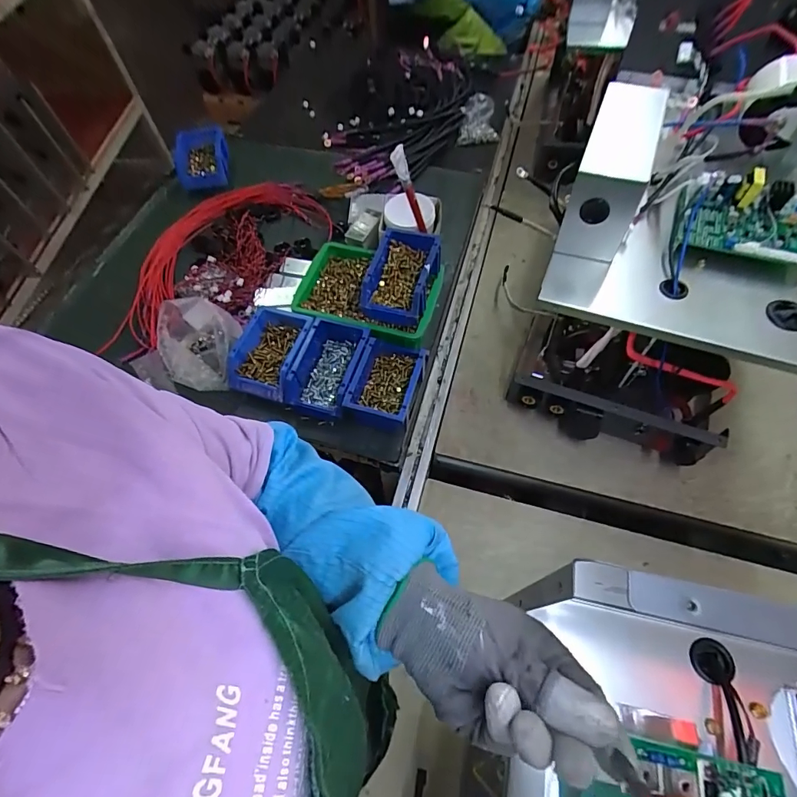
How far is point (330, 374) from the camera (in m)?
0.714
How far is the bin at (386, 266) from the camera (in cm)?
76.7
